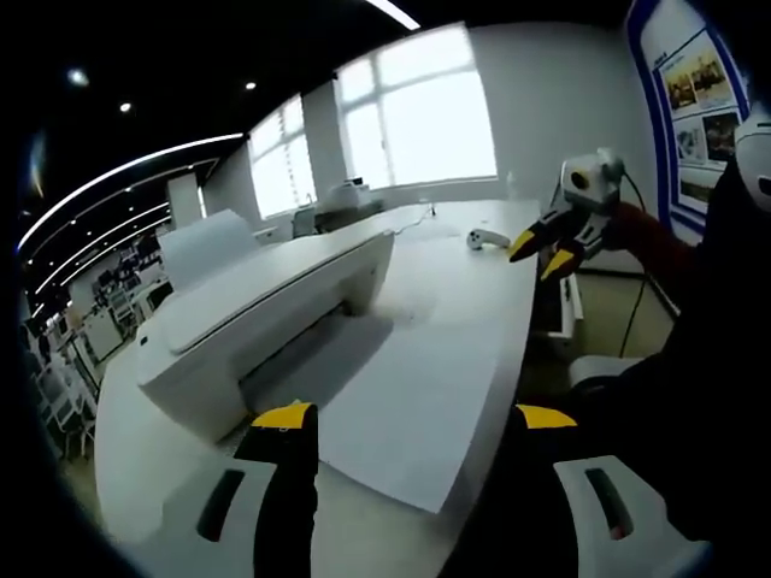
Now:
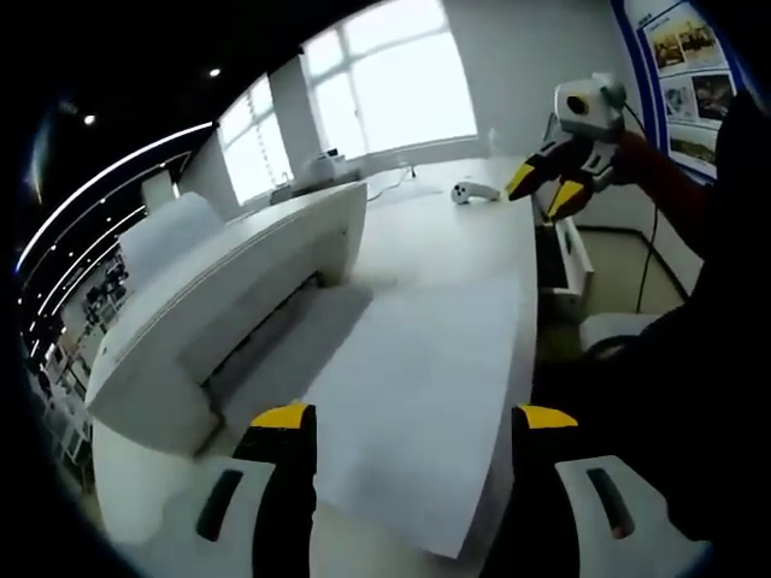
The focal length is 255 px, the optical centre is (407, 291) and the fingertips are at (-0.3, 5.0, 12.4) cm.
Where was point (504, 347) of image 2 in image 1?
[486, 381]
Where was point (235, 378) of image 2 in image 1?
[267, 382]
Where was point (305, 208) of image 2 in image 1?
[347, 251]
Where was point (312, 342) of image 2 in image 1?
[339, 360]
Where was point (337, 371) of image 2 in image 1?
[357, 387]
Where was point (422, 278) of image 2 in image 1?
[435, 316]
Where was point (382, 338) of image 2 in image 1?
[398, 365]
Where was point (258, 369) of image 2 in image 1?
[289, 376]
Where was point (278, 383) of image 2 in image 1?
[307, 391]
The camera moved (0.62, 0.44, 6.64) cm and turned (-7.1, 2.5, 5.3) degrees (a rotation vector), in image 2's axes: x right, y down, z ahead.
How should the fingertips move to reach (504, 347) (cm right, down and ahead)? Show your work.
Match in image 1: (486, 381)
Lens distortion: too large to triangulate
Depth: about 15.5 cm
Right of the camera: about 6.3 cm
Down from the camera: about 3.6 cm
From the fingertips = (right, down, depth) - fingertips = (6.3, 3.6, 15.5) - (-0.3, 5.0, 12.4) = (6.6, -1.4, 3.1) cm
Between the fingers? no
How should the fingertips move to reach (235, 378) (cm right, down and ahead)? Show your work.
Match in image 1: (267, 382)
Lens distortion: too large to triangulate
Depth: about 22.8 cm
Right of the camera: about -19.6 cm
Down from the camera: about 9.9 cm
From the fingertips = (right, down, depth) - fingertips = (-19.6, 9.9, 22.8) - (-0.3, 5.0, 12.4) = (-19.3, 4.9, 10.4) cm
Between the fingers? no
